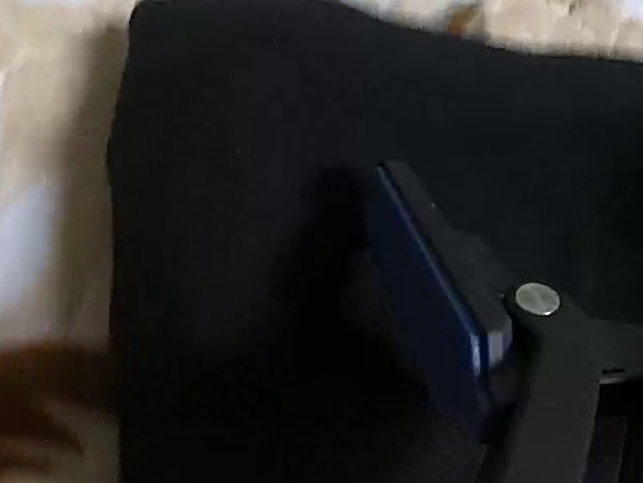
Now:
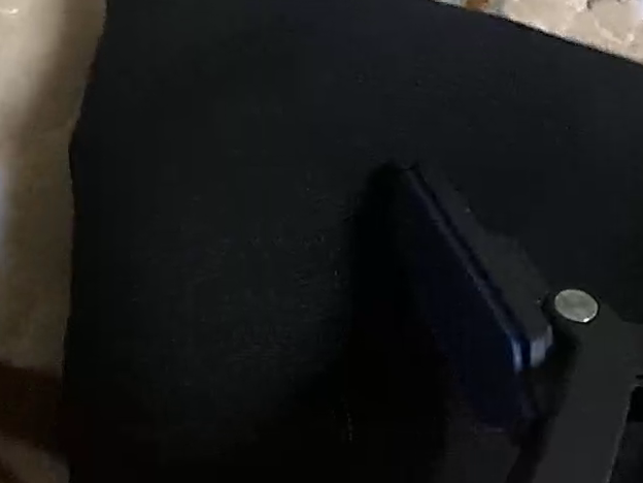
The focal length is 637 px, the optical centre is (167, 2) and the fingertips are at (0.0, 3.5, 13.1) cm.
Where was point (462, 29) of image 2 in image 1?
[439, 47]
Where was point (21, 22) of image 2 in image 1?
[60, 60]
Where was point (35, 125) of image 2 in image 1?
[77, 144]
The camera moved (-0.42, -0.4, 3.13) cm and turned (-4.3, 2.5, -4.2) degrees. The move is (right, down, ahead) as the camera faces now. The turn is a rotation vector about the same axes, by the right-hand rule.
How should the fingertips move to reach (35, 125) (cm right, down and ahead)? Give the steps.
In image 1: (77, 144)
Lens distortion: small
Without the rotation = (77, 144) rotated by (4.3, -2.5, 4.2) degrees = (41, 88)
Shift in y = 88 - 125 = -37 px
Pixels from centre = 88 - 2 = 86 px
Depth = (focal length × move down - pixels from centre × move ahead) / shift = (637 × (-0.4) - 86 × 3.13) / (-37) = (-254.8 - 269.18) / (-37) = -523.98 / (-37) = 14.2 cm
Right of the camera = (x - centre x) × depth / focal length = (35 - 167) × 14.2 / 637 = -2.9 cm
Down from the camera = (y - centre y) × depth / focal length = (125 - 2) × 14.2 / 637 = 2.7 cm
Offset = (right, down, depth) - fingertips = (-2.9, 2.7, 14.2) - (0.0, 3.5, 13.1) = (-2.9, -0.8, 1.1) cm
Would closing now pinch that exact spot? maybe
